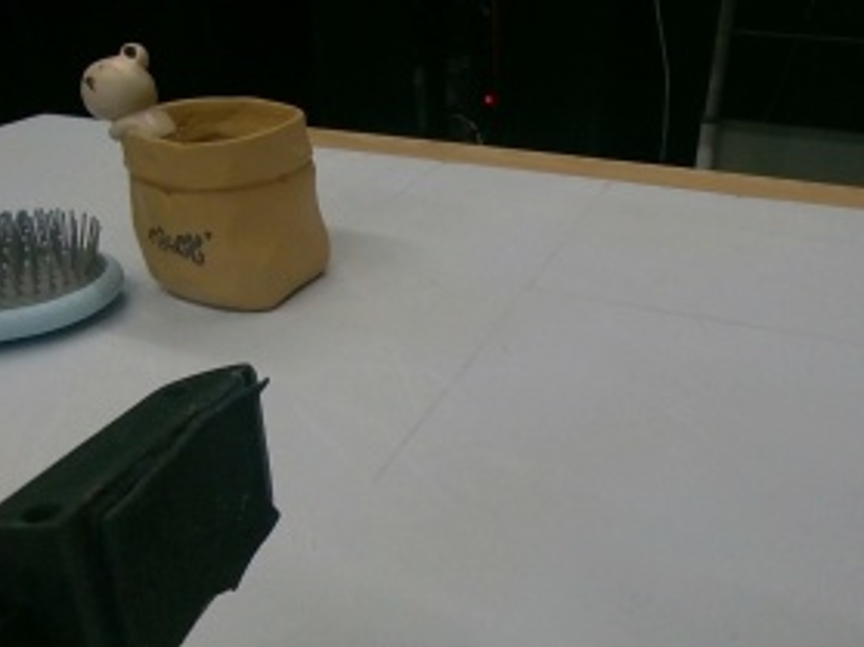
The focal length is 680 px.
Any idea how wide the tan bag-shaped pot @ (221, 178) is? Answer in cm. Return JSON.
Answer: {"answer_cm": 7.9}
